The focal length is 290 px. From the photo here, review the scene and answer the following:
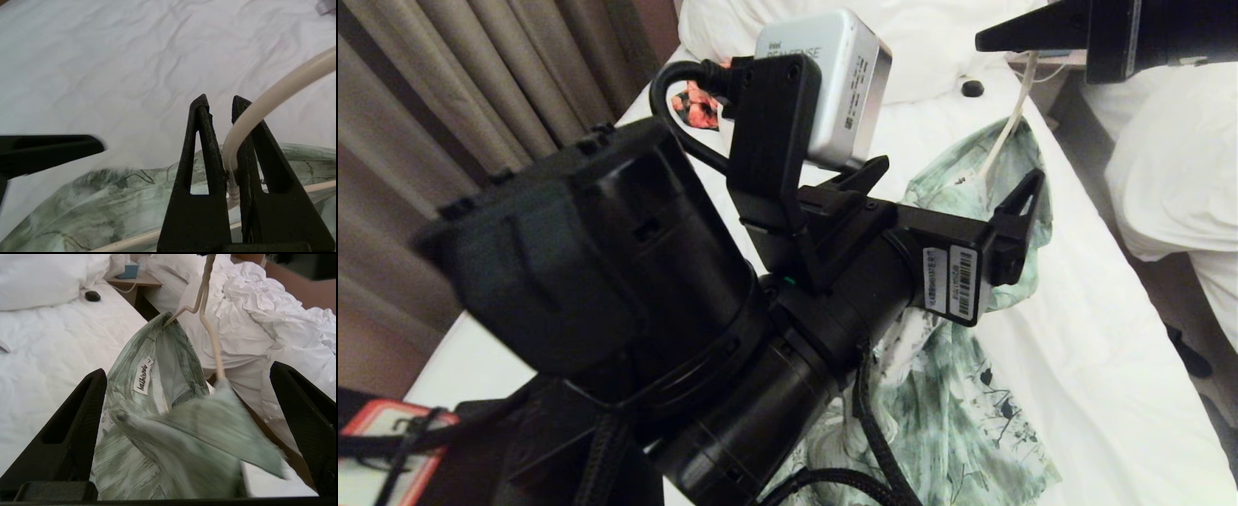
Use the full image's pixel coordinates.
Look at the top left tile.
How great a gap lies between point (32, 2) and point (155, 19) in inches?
12.79

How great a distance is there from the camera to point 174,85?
1.907ft

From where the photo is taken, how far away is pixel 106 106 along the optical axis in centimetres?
58.9

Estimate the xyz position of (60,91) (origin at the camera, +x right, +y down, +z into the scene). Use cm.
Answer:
(-22.1, -7.4, 62.2)

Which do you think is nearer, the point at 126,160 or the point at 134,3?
the point at 126,160

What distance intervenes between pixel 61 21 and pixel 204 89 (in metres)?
0.388

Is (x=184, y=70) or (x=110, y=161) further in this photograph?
(x=184, y=70)

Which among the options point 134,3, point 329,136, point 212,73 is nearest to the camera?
point 329,136

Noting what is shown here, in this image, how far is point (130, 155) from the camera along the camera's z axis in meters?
0.537

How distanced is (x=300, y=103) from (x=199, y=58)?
222mm

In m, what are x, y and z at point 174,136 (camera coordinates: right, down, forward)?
(0.012, 0.019, 0.535)

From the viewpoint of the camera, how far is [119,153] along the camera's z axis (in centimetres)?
54.1

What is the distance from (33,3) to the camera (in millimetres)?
738

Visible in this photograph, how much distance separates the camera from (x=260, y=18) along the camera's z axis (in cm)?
60.9

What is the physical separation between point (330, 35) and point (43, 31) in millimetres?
635

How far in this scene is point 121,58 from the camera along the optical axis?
634 mm

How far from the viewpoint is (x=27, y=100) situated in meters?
0.621

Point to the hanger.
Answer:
(329,59)
